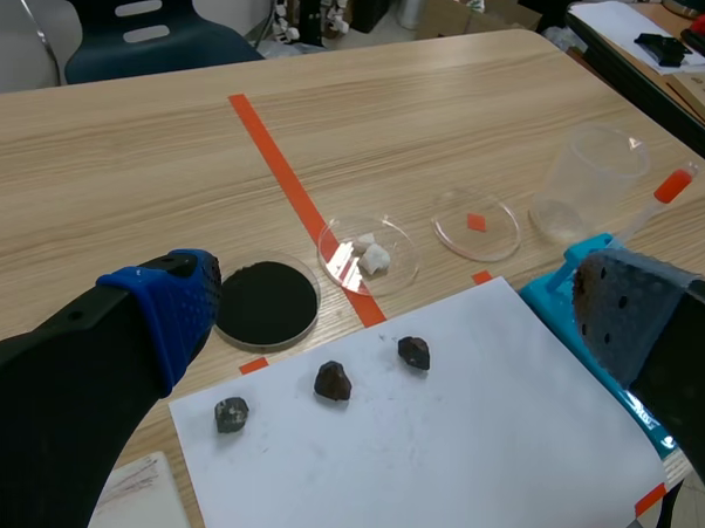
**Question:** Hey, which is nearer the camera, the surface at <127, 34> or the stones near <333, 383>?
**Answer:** stones near <333, 383>

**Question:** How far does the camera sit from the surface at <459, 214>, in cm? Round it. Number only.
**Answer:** 47

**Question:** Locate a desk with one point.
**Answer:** <122, 162>

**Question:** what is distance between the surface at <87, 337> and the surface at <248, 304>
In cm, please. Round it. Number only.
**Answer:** 29

